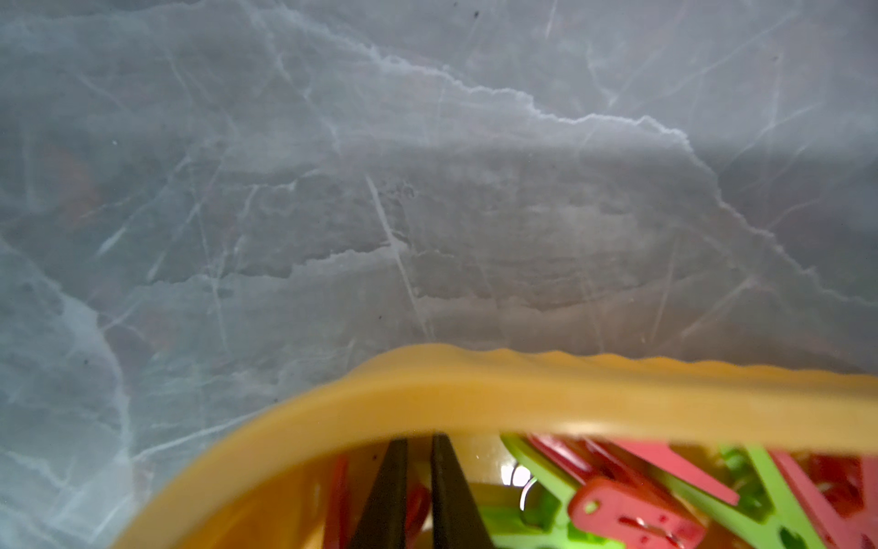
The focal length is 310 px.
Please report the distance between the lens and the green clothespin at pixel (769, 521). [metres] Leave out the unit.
0.086

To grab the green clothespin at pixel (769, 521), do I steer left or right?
right

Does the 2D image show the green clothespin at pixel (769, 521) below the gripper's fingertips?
yes

